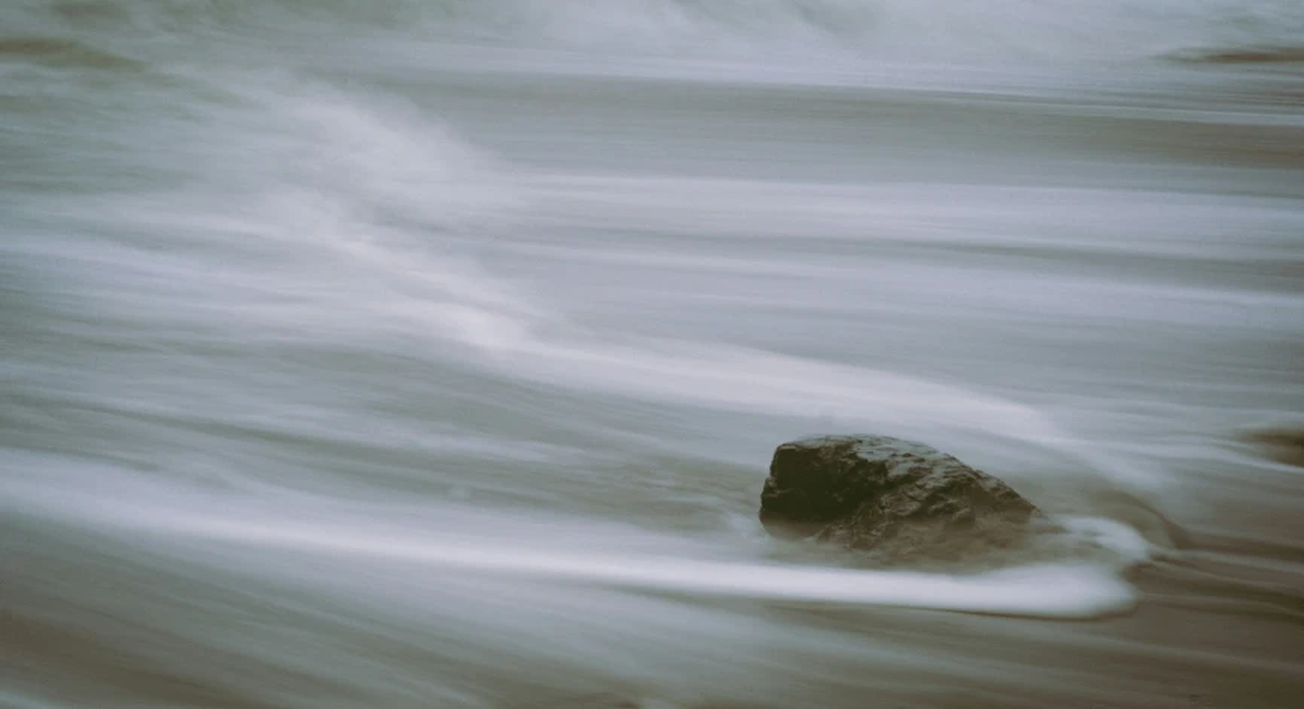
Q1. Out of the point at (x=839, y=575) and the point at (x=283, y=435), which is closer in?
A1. The point at (x=839, y=575), by the look of it.

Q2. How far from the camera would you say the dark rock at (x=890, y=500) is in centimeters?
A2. 372 centimetres.

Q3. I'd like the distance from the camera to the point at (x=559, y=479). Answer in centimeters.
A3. Estimated at 413 centimetres.

